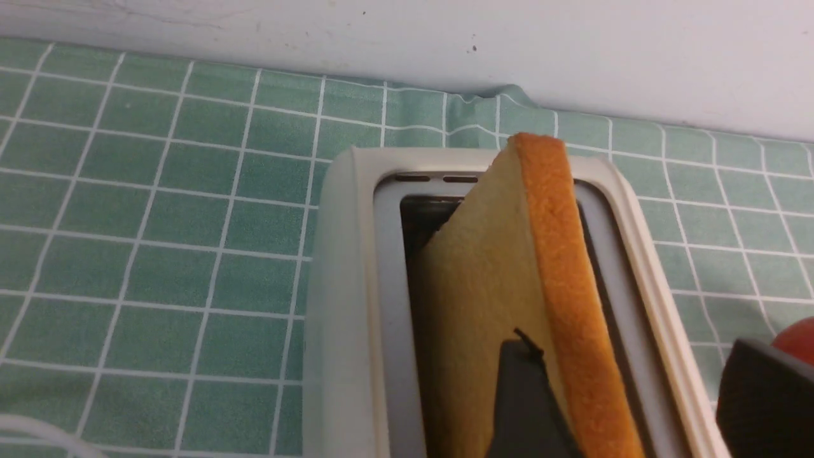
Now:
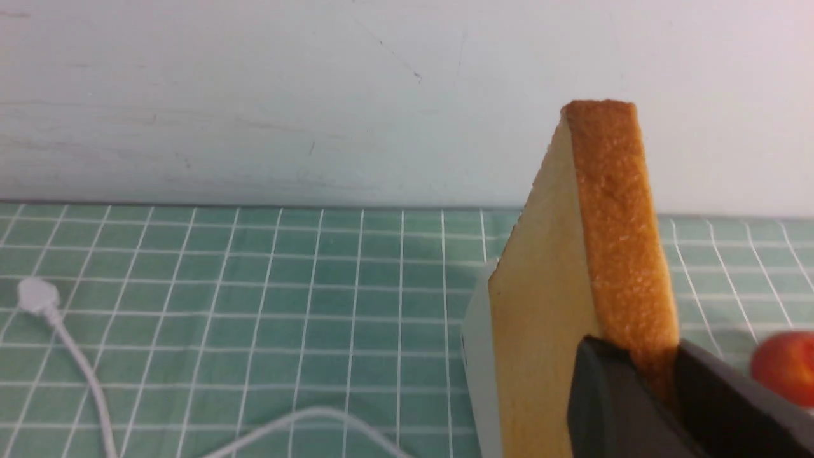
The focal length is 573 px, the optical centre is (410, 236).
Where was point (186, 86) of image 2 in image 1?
out of view
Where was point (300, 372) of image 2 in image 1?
[15, 332]
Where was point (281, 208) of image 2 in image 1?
[52, 44]
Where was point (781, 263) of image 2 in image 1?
[804, 207]
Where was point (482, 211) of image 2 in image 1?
[387, 86]
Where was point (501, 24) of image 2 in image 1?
out of view
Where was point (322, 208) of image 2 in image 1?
[123, 52]
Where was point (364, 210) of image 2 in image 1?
[194, 62]
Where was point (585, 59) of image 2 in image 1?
out of view
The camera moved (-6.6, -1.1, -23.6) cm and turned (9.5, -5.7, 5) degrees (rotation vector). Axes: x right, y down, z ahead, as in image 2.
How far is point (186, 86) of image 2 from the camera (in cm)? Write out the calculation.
Match in image 1: out of view, so can't triangulate
Estimated depth ≈ 55.7 cm
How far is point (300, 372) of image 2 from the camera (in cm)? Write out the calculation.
Match in image 1: (15, 332)
Lens distortion: small
Without the rotation = (15, 332) rotated by (-9.5, 5.7, -5) degrees = (92, 456)
Disparity in x = 92 − 300 = -208 px
Pixels from centre = 92 − 410 = -318 px
Depth = (focal length × move right − pixels from centre × move ahead) ÷ disparity = (573 × (-6.6) − (-318) × (-23.6)) ÷ (-208) = (-3781.8 − 7504.8) ÷ (-208) = -11286.6 ÷ (-208) = 54.3 cm
